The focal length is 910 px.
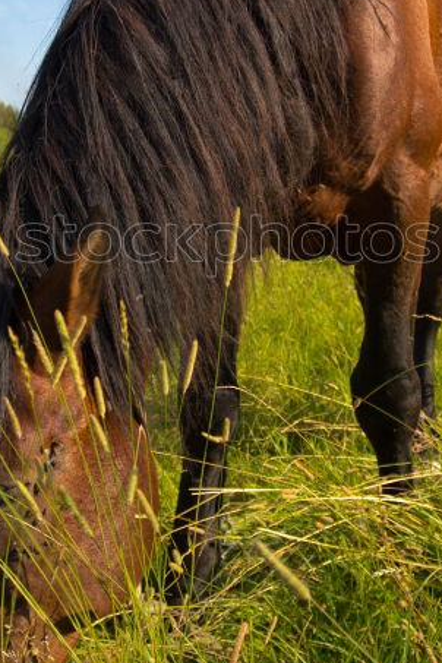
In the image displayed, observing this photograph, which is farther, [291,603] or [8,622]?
[291,603]

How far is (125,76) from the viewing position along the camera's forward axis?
186 cm

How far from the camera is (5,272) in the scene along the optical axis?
1.61 metres

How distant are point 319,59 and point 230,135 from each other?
1.58 ft

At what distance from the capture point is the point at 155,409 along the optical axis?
200 cm

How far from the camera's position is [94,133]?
1.76 metres

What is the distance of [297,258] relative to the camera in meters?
2.92

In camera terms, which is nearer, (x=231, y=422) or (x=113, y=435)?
(x=113, y=435)

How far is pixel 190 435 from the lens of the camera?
2917 mm

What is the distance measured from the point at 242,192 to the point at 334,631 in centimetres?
96

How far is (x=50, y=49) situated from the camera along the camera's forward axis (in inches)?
77.6

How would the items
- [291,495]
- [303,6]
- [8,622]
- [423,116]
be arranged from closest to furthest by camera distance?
[8,622] < [291,495] < [303,6] < [423,116]

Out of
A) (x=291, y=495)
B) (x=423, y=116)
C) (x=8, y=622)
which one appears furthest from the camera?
(x=423, y=116)

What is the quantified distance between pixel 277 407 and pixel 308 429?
0.90ft

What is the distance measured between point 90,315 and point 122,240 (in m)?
0.16

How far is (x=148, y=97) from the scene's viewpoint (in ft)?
6.09

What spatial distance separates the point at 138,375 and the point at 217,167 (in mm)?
500

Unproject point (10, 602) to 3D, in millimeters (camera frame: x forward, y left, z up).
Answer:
(1568, 355, -452)

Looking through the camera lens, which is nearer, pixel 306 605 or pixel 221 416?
pixel 306 605

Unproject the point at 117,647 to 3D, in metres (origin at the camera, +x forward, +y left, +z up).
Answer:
(1.52, 0.17, -0.51)

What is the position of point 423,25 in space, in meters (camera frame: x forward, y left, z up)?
(2.85, -0.65, 0.98)

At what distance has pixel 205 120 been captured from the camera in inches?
77.0

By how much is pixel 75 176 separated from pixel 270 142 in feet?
1.94
